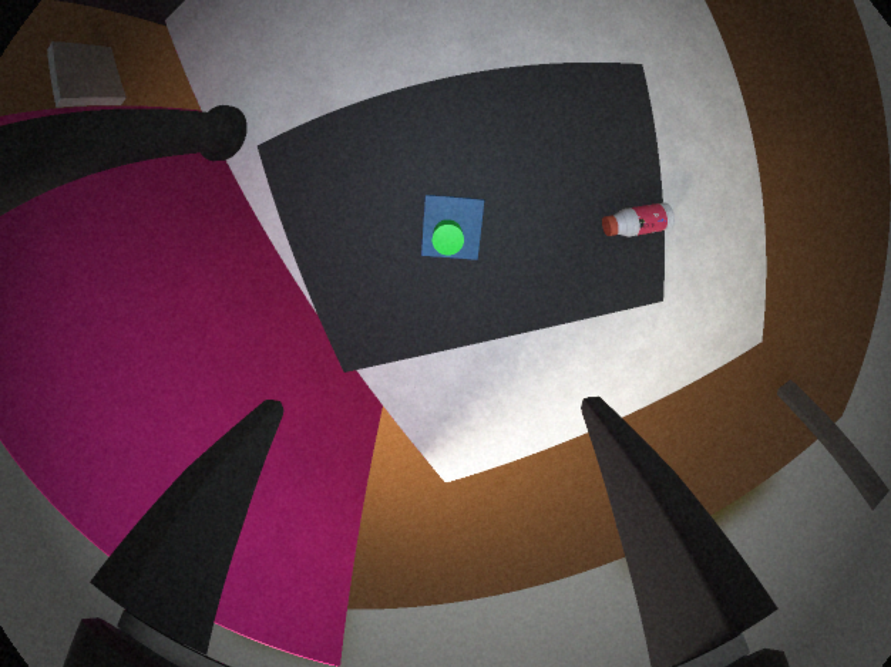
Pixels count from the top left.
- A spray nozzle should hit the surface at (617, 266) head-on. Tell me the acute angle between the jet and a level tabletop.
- approximately 90°
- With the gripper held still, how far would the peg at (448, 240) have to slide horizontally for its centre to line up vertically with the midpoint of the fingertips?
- approximately 1.9 cm
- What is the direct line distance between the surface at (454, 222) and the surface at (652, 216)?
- approximately 29.3 cm
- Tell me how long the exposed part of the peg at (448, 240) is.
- approximately 4.5 cm
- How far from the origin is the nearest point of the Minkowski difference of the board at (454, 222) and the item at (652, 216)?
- approximately 17.9 cm
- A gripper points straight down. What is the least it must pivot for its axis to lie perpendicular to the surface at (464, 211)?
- approximately 0°
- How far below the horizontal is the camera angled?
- approximately 62°
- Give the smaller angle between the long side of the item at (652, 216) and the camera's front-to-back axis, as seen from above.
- approximately 75°
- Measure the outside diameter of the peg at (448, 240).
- approximately 4.0 cm
